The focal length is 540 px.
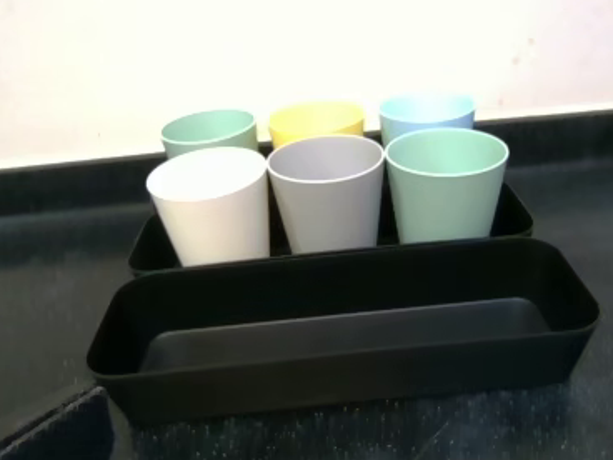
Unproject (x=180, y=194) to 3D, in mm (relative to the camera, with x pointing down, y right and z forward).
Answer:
(-24, -84, 374)

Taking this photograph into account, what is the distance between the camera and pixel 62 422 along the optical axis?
92mm

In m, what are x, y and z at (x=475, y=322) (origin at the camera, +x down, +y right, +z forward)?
(0.058, 0.105, 0.328)

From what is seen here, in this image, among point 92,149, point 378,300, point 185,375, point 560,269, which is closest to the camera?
point 185,375

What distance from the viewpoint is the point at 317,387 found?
26.9cm

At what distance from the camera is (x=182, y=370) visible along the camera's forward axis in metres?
0.26

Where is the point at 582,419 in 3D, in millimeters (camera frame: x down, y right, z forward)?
(95, 139, 258)

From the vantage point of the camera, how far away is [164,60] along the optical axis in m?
0.47

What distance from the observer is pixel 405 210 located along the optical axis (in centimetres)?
34.8

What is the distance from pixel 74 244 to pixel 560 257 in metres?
0.39

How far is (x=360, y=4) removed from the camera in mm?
445

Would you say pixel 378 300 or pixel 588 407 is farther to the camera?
pixel 378 300

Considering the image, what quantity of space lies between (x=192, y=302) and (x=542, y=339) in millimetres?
203

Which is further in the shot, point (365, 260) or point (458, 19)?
point (458, 19)

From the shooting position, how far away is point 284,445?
0.877 feet

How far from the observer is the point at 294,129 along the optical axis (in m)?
0.45

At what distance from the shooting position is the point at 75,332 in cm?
37.0

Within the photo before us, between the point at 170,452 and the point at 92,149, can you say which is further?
the point at 92,149

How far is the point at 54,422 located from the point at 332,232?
0.855 ft

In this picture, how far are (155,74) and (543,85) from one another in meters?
0.34

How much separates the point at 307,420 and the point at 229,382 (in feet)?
0.16

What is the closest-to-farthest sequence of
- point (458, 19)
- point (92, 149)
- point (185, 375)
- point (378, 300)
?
point (185, 375)
point (378, 300)
point (458, 19)
point (92, 149)

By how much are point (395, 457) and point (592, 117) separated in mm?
370
